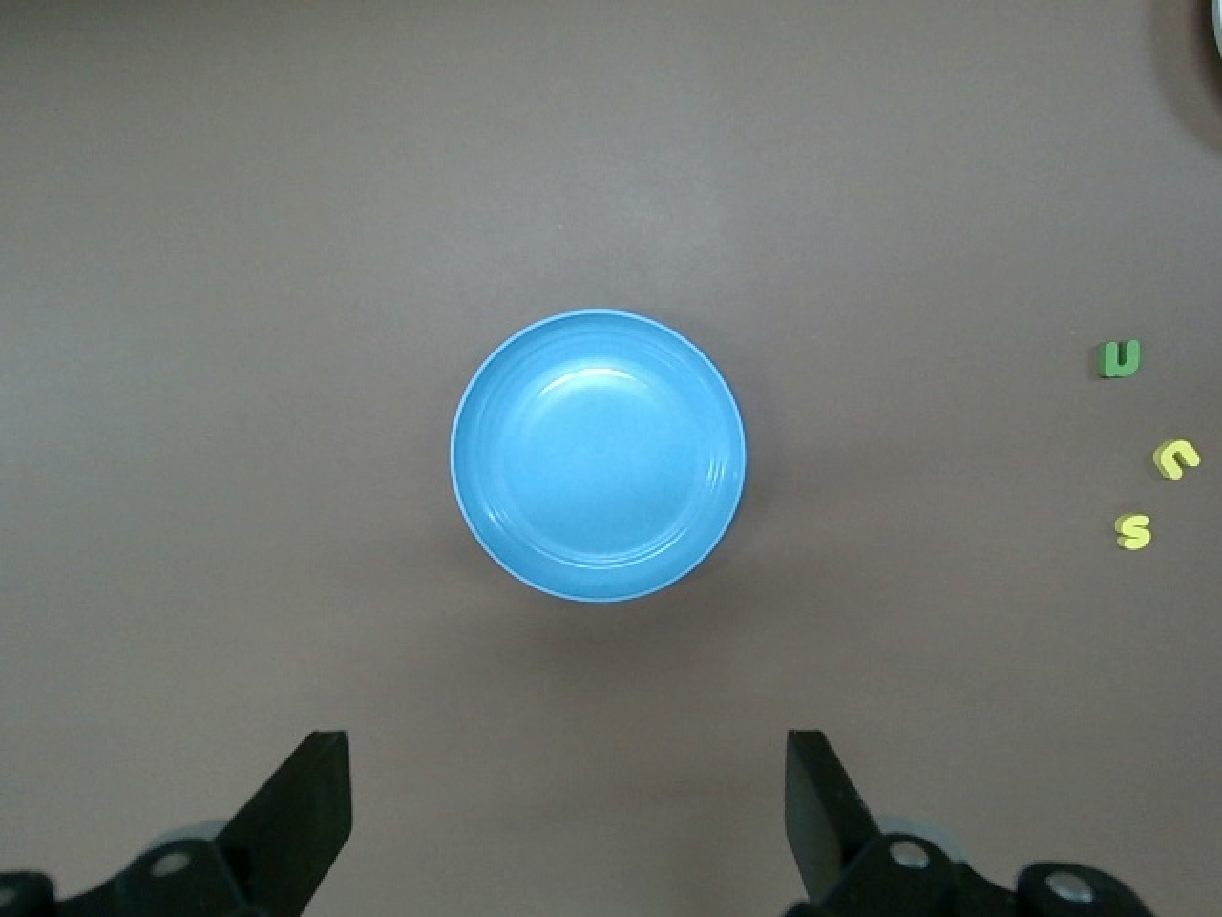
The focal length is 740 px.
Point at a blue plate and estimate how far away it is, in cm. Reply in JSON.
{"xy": [598, 453], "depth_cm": 51.1}
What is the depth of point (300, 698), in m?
0.546
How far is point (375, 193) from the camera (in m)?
0.494
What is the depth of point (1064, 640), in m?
0.535
